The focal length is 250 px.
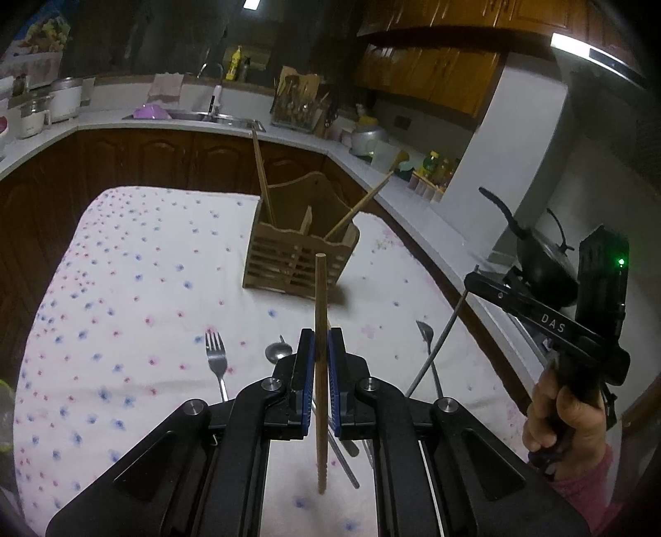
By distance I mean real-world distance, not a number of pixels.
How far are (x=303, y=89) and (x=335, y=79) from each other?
46.7 centimetres

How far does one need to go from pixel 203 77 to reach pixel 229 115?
13.77 inches

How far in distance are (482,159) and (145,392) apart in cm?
115.7

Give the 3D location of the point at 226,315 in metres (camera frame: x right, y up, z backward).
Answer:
(-0.126, -0.061, -0.329)

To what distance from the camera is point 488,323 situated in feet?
1.571

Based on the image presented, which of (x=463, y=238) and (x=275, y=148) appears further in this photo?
(x=275, y=148)

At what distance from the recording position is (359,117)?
169.1cm

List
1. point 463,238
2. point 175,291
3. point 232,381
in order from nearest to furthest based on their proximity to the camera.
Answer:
1. point 232,381
2. point 175,291
3. point 463,238

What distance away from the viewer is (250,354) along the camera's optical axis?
0.299m

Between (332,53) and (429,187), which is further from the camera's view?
(332,53)

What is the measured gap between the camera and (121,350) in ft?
0.736

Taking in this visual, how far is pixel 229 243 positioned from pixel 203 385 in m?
0.276

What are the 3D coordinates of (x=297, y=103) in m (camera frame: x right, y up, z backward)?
(-0.133, 1.062, -1.364)

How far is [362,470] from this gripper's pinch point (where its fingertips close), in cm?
21.5

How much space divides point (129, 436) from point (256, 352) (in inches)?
7.54

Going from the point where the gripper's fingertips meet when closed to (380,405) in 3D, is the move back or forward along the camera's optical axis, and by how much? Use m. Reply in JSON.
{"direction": "back", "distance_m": 0.065}

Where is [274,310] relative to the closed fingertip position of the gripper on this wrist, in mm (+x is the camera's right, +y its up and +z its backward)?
(-64, -23, -239)

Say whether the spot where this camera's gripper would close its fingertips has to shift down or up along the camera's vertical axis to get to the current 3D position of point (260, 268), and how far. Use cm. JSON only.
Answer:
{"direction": "up", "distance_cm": 3.9}

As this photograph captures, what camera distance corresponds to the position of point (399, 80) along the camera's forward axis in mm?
1104

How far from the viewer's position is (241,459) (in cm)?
4.4

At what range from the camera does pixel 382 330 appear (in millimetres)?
413

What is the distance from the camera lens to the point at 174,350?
0.259 m

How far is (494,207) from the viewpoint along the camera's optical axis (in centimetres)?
74.5

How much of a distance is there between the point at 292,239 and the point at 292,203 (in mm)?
68

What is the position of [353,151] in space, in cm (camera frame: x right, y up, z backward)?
(20.6, 70.3, -137.6)

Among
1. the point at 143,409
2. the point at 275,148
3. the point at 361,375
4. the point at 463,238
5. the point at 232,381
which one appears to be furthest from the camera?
the point at 275,148

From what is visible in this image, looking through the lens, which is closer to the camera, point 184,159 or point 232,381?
point 232,381
